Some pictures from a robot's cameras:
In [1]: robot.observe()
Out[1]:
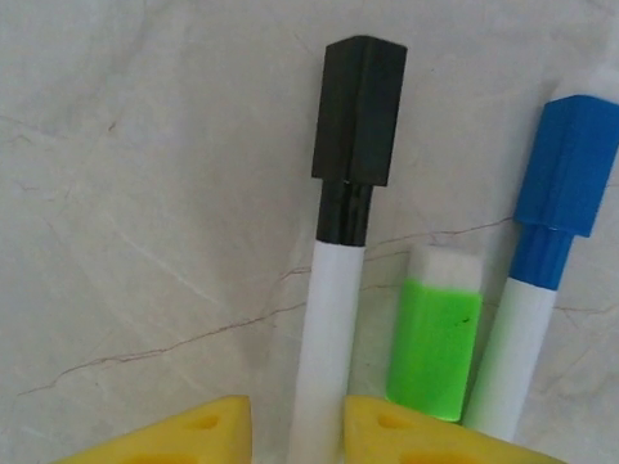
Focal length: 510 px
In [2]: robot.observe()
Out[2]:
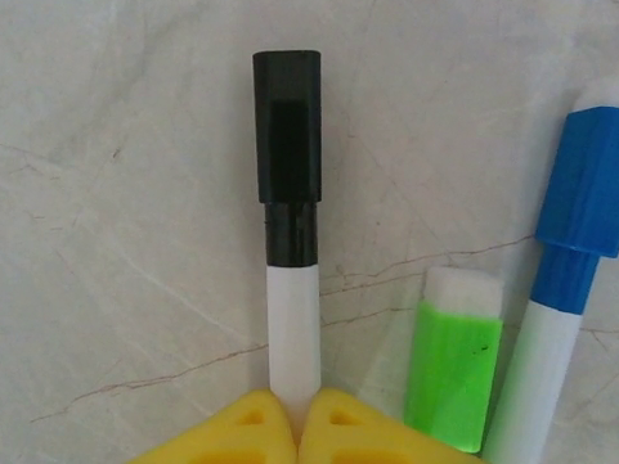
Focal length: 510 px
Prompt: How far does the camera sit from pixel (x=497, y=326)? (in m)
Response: 0.087

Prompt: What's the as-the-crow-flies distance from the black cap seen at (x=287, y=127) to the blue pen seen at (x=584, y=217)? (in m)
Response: 0.051

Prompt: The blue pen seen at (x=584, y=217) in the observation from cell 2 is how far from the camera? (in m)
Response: 0.085

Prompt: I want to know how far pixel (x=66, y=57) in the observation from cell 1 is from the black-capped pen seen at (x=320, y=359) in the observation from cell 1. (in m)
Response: 0.071

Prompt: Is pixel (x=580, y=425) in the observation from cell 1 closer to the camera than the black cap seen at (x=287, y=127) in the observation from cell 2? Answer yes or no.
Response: No.

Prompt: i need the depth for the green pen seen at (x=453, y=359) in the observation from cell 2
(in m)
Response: 0.086

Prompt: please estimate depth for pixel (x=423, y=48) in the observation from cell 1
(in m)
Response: 0.097

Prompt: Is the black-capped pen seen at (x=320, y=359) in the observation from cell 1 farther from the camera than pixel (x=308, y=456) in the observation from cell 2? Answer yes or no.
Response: Yes.

